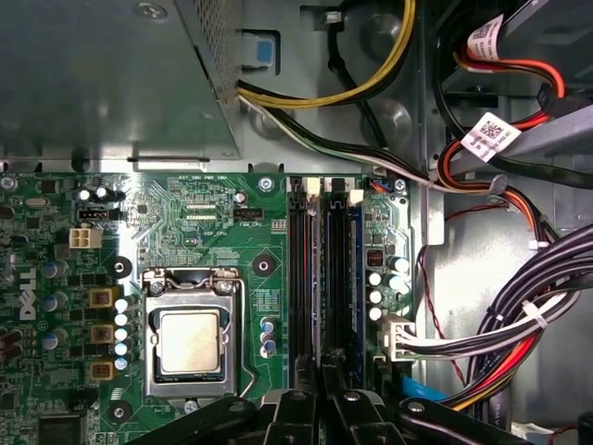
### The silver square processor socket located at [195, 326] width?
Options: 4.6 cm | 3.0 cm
3.0 cm

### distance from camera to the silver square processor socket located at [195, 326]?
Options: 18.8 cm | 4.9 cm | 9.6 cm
18.8 cm

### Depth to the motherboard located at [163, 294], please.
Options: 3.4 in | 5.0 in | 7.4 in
7.4 in

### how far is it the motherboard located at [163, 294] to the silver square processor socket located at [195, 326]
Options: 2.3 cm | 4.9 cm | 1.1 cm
2.3 cm

